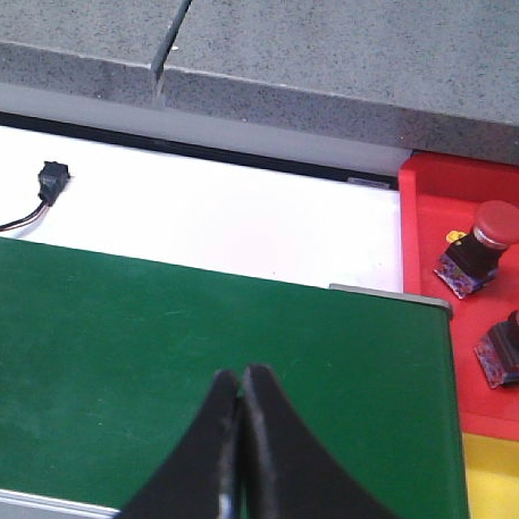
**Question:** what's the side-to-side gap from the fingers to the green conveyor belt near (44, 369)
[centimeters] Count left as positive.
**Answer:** +10.9

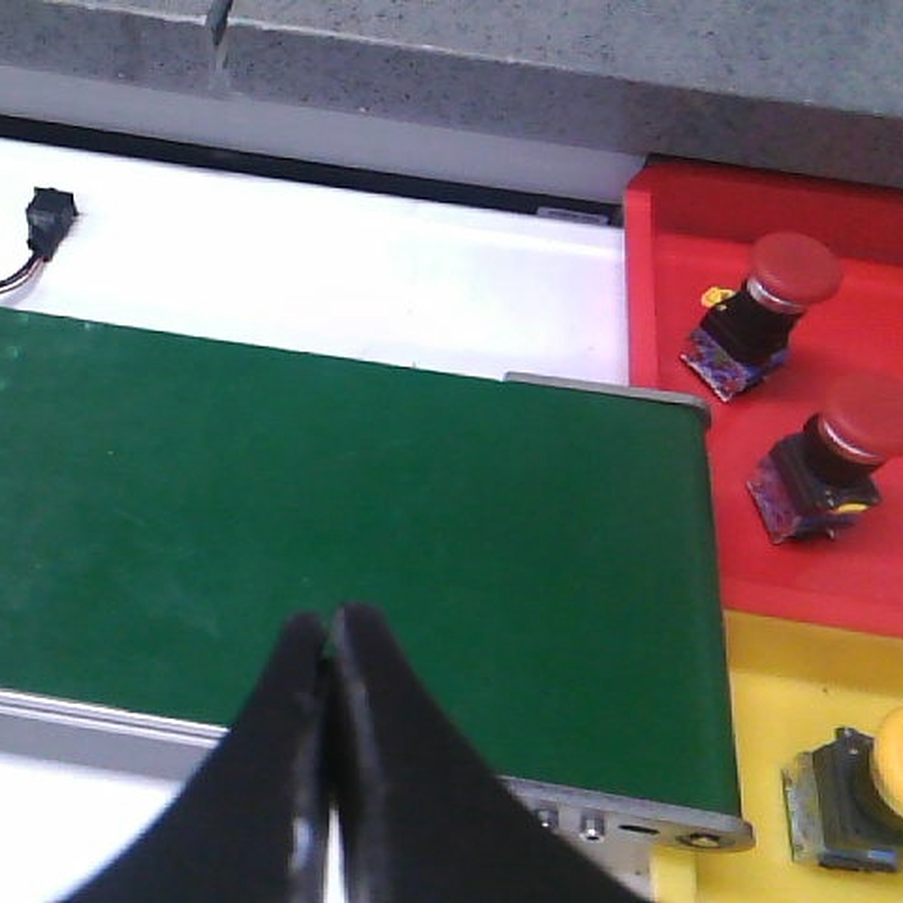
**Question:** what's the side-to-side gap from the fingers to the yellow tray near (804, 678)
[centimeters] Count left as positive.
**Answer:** -18.2

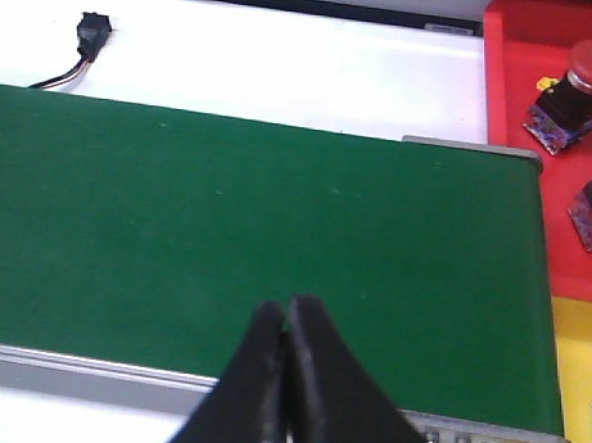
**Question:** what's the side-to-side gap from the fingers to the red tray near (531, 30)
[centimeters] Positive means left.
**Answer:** -18.7

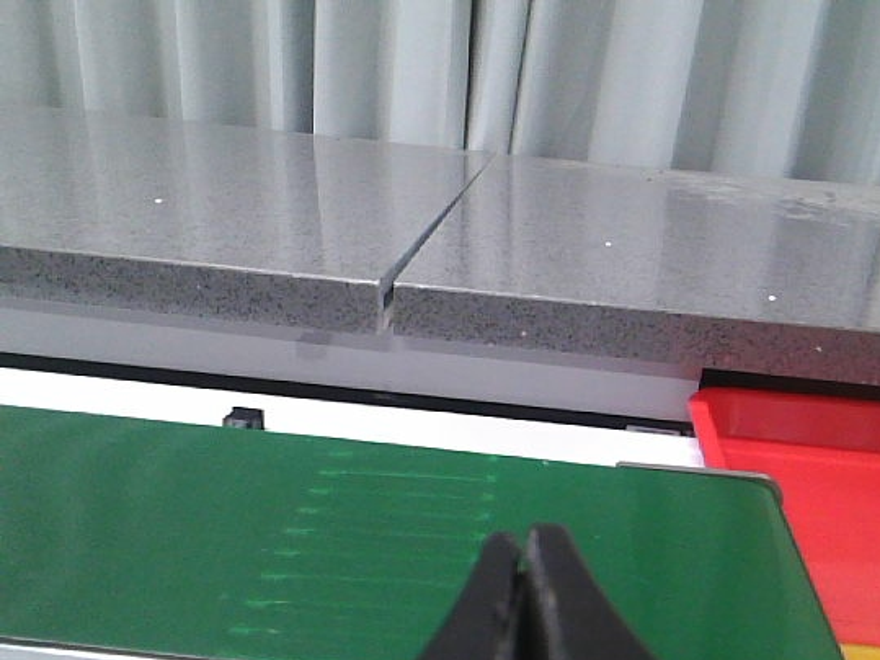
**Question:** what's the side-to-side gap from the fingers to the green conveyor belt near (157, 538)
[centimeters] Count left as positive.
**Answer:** +14.4

